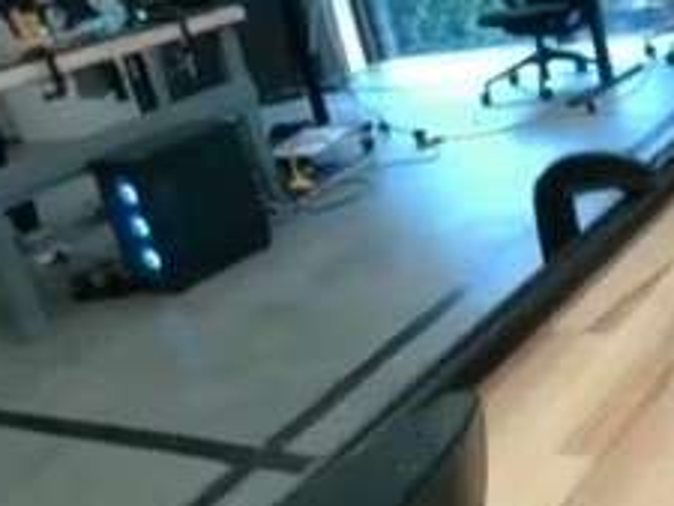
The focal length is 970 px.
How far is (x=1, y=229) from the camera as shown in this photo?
3.529m

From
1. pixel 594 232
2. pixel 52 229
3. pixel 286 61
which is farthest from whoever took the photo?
pixel 286 61

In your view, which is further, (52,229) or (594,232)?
(52,229)

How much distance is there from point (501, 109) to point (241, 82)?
152.0 cm

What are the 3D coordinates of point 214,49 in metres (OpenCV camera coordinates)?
(-0.444, -0.785, 3.992)

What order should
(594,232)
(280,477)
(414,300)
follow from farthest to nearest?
(414,300) → (280,477) → (594,232)

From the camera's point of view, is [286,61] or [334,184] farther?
[286,61]

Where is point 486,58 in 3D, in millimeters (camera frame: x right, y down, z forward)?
(812, -1059, 5262)

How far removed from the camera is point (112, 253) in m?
3.859

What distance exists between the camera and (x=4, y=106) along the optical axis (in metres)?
3.905

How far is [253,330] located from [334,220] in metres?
0.990

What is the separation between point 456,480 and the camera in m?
0.090

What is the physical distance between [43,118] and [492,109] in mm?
2077

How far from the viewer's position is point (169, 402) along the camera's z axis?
2.729 meters

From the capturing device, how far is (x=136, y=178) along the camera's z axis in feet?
11.521

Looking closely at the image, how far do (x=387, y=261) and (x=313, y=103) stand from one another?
179.9cm

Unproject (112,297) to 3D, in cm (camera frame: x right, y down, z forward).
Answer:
(-75.2, 15.9, 371.9)

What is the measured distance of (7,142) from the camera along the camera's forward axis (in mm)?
3854

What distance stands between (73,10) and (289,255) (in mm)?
1120

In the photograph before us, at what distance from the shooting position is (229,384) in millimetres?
2722

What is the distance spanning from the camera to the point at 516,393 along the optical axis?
0.495 m

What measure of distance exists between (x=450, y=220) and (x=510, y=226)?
0.273 metres

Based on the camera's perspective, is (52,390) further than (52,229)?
No
